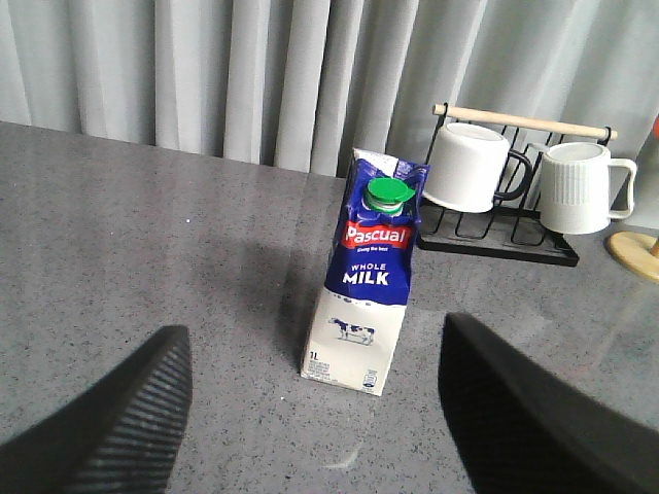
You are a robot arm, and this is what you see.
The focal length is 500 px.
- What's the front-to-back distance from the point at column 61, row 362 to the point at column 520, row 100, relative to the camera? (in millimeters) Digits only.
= 296
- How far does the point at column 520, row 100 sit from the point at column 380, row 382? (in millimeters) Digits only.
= 480
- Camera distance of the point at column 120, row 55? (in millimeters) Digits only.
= 745
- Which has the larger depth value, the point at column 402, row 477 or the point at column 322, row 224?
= point at column 322, row 224
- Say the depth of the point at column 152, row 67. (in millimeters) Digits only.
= 756
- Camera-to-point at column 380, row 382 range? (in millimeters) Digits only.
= 445
